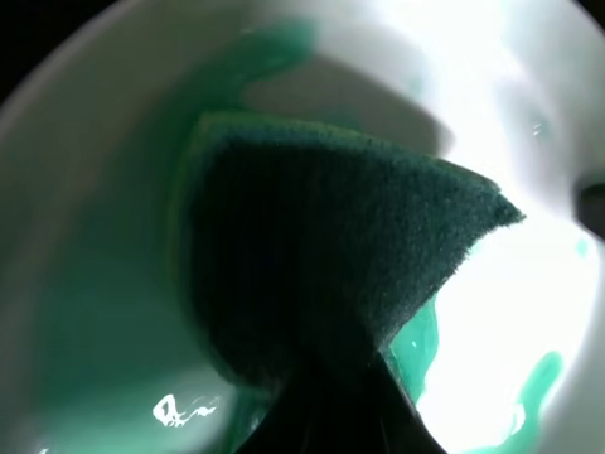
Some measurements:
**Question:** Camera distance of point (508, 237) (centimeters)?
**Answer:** 12 cm

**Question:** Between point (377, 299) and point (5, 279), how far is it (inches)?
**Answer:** 3 in

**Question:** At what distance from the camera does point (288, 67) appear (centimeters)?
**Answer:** 10 cm

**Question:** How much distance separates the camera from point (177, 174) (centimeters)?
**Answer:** 10 cm

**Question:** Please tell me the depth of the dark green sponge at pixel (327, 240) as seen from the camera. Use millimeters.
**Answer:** 97 mm

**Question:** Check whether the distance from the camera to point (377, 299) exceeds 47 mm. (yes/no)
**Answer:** yes

